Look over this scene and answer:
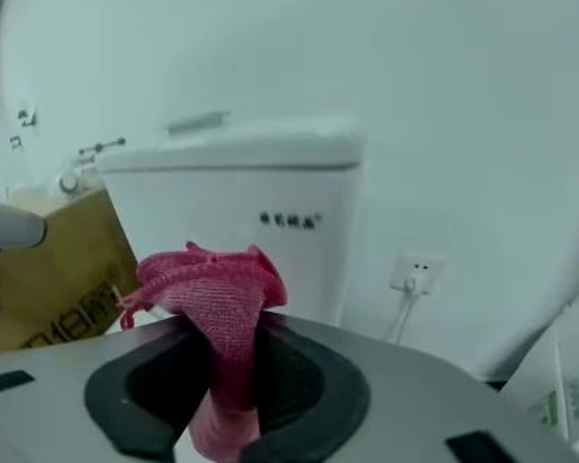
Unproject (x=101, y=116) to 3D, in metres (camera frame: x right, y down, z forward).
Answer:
(-0.592, -0.364, 0.450)

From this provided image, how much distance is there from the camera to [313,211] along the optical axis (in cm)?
16.8

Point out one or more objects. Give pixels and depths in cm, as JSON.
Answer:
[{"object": "wall socket", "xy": [416, 271], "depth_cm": 39.8}]

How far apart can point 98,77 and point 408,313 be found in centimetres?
104.6

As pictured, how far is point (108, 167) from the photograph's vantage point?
8.92 inches

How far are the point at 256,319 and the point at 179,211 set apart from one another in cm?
18.0

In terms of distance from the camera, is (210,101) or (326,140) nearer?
(326,140)

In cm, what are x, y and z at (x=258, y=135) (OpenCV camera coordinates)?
(-2.1, -7.2, 14.8)

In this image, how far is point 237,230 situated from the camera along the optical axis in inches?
7.97

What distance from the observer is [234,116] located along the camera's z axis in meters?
0.356

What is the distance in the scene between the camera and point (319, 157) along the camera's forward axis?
0.144m

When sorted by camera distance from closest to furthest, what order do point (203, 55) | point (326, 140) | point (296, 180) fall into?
point (326, 140) < point (296, 180) < point (203, 55)

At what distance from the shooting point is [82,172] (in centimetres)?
34.8

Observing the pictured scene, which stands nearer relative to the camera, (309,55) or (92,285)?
(309,55)

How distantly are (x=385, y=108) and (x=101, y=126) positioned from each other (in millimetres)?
803

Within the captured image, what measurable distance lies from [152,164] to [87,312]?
401 mm

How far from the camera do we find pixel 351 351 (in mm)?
70

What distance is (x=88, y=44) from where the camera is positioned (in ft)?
1.026
